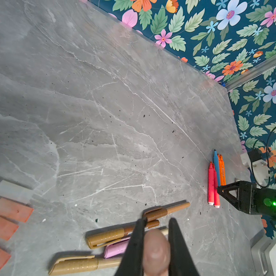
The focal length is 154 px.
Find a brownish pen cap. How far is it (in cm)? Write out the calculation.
Position in the image: (156, 251)
Endpoints: (143, 252), (170, 253)
Apparent size = √((170 − 143)² + (253 − 252)²) = 27 px
Physical size ≈ 1.2 cm
Distance from the camera = focal length × physical size ÷ apparent size = 154 × 1.2 ÷ 27 = 6.8 cm
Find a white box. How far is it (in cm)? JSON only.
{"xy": [267, 255], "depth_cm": 48.0}
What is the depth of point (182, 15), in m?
0.447
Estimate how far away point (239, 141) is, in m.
0.710
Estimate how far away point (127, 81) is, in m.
0.364
